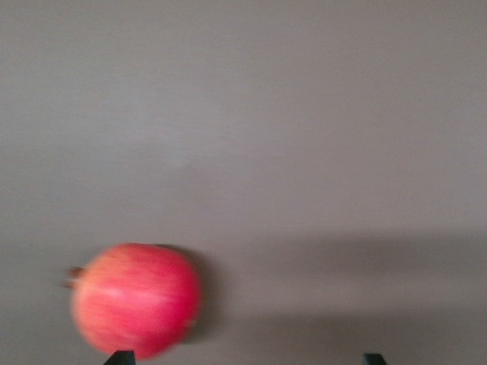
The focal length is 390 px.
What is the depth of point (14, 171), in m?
0.299
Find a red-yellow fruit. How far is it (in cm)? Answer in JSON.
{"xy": [136, 295], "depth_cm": 25.0}
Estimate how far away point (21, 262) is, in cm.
30.4
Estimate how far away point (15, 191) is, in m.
0.300
